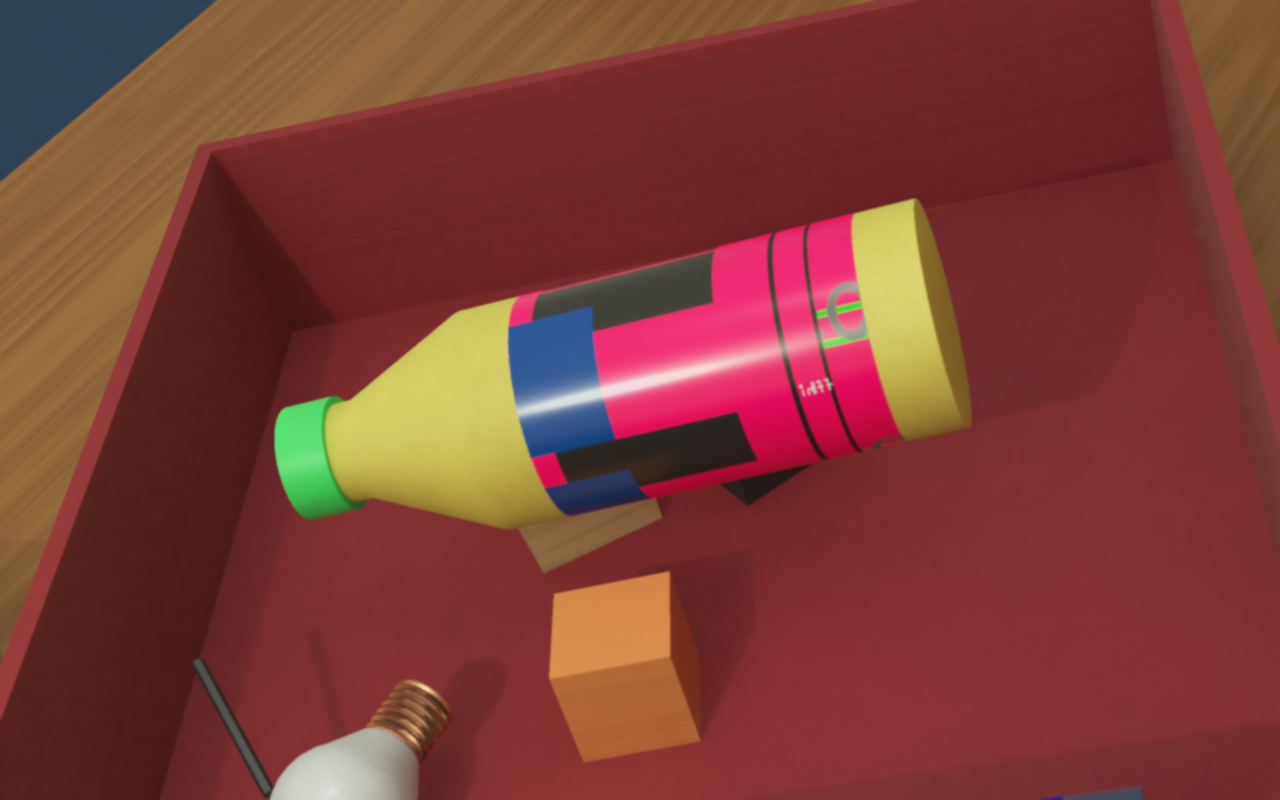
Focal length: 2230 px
Q1. please estimate depth for the bottle at (x=651, y=381)
(in m) Roughly is fine.
A1. 0.53

Q2. please estimate depth for the bulb at (x=373, y=752)
(in m) Roughly is fine.
A2. 0.53

Q3. please estimate depth for the cube at (x=625, y=667)
(in m) Roughly is fine.
A3. 0.53

